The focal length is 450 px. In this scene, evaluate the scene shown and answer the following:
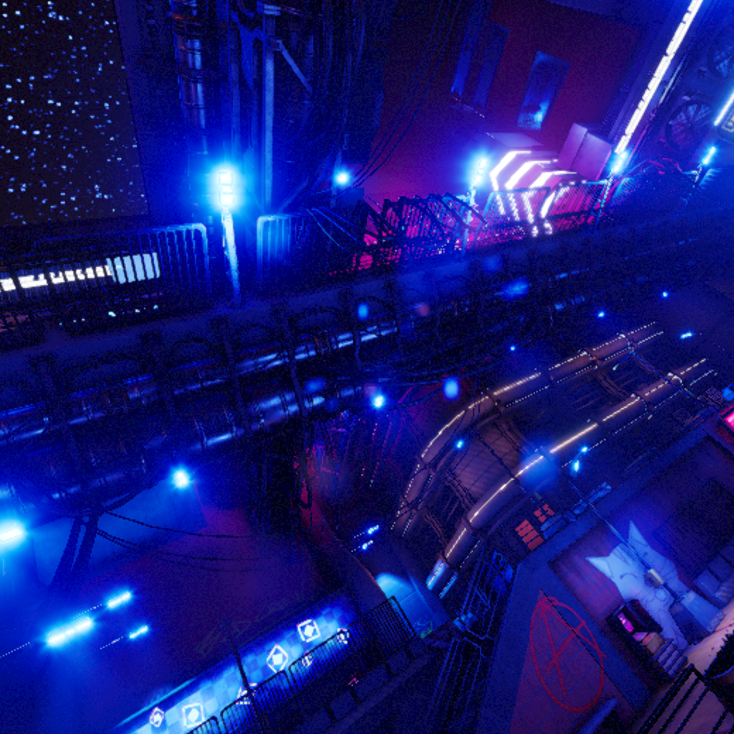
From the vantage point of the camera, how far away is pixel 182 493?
29.5 meters

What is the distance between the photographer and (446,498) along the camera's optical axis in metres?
29.5

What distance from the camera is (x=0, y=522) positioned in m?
9.62

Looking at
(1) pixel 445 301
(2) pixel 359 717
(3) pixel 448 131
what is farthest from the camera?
(3) pixel 448 131

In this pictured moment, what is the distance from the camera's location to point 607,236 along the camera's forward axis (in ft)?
60.9

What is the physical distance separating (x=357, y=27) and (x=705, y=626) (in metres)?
18.3

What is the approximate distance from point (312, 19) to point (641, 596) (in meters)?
19.0

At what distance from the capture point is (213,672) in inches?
894

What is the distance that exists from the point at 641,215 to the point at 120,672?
32438 mm

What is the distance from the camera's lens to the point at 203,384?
11208 millimetres

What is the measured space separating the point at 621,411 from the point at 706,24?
29765mm

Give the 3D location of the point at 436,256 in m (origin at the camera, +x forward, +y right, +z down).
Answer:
(14.24, 2.29, -3.59)

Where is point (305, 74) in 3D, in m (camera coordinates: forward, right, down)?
(10.13, -1.38, -6.71)

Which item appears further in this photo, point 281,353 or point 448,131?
point 448,131

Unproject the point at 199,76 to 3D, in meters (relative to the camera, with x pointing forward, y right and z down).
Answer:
(12.16, -4.46, -7.83)

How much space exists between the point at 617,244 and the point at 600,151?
2599cm

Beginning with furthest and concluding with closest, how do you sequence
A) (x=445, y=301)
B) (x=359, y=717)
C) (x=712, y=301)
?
1. (x=712, y=301)
2. (x=359, y=717)
3. (x=445, y=301)

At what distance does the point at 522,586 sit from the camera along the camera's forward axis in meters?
14.3

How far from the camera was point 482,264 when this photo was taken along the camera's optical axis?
603 inches

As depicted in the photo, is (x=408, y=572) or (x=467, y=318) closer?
(x=467, y=318)

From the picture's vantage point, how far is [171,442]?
10.5m

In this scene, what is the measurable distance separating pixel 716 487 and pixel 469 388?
13599 mm

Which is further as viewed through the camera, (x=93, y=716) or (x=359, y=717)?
(x=93, y=716)
